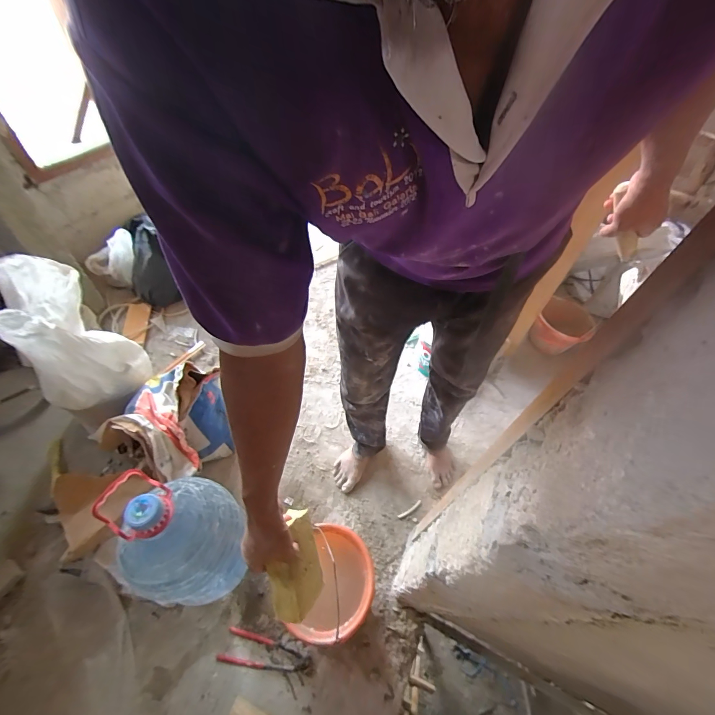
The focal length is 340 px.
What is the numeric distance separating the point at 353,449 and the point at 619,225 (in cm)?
87.2

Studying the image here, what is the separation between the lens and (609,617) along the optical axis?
0.318 metres

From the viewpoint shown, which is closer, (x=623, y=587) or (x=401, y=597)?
(x=623, y=587)

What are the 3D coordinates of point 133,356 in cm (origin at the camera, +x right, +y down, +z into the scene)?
(-67.3, -0.4, 100.8)

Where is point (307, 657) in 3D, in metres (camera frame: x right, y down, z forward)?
(-0.118, 0.708, 0.794)

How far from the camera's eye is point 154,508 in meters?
0.584

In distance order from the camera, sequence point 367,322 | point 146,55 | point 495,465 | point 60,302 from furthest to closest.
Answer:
point 60,302
point 367,322
point 495,465
point 146,55

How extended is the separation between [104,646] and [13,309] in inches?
30.55

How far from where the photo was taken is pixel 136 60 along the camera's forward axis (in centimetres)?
15.8

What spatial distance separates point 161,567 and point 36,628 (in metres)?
0.474

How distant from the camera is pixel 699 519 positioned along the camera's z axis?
0.149 metres

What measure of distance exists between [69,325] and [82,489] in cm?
43.1

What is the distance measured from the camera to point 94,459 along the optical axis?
3.609 ft

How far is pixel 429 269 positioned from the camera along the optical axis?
46.3cm

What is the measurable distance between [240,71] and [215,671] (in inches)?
42.16

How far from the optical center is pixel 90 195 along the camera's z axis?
1116 mm

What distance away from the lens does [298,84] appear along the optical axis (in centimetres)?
18.0

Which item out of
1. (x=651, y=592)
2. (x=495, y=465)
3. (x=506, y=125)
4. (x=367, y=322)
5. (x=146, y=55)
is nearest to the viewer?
(x=146, y=55)

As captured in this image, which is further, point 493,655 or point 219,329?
point 493,655

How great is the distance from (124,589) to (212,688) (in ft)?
0.994

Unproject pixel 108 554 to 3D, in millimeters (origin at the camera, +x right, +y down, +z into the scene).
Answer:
(-598, 472, 807)

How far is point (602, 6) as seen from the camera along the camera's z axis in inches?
5.78

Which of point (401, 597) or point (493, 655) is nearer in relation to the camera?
point (401, 597)
